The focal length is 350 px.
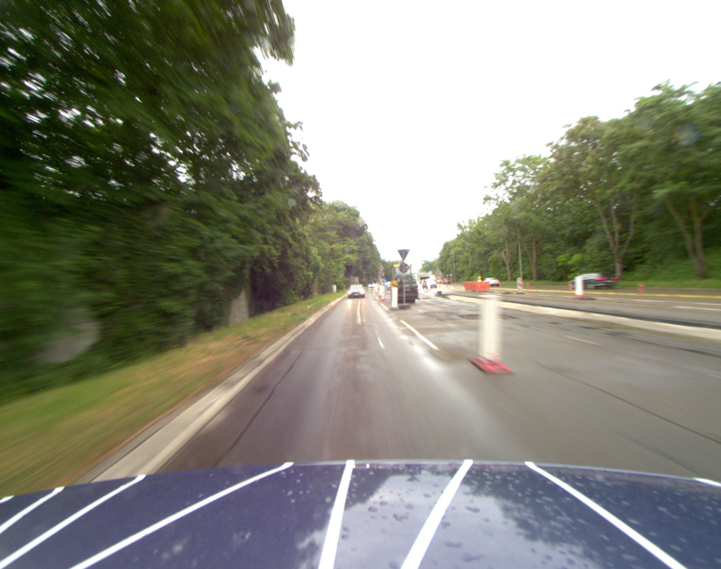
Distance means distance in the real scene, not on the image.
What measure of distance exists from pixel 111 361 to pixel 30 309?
2306mm

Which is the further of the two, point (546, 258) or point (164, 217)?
point (546, 258)

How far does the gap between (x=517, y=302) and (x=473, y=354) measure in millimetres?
15076

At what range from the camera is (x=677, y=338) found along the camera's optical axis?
9041mm

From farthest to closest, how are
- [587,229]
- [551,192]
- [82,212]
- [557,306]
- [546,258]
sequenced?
1. [546,258]
2. [587,229]
3. [551,192]
4. [557,306]
5. [82,212]

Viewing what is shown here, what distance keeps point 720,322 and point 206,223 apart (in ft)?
49.6

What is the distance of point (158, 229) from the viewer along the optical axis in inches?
351

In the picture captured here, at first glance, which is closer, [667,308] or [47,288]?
[47,288]

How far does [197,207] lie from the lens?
9.46 m

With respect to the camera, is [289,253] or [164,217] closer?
[164,217]

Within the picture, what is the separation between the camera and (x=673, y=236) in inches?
1109

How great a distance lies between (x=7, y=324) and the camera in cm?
630

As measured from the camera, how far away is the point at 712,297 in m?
19.4

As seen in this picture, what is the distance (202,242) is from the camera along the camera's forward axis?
9.17 m

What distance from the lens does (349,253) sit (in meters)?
68.5

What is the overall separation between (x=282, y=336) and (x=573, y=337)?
8186 millimetres

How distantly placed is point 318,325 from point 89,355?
7.50m

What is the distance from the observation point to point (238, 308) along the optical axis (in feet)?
53.6

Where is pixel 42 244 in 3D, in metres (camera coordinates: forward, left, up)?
(7.77, 7.28, 0.90)

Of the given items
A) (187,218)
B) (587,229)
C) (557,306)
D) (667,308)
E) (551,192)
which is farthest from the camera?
(587,229)

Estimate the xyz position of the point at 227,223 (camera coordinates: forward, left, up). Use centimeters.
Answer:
(972, 375, 171)

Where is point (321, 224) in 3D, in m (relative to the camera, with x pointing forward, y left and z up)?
(71.55, 8.20, 12.37)

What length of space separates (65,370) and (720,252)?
125ft
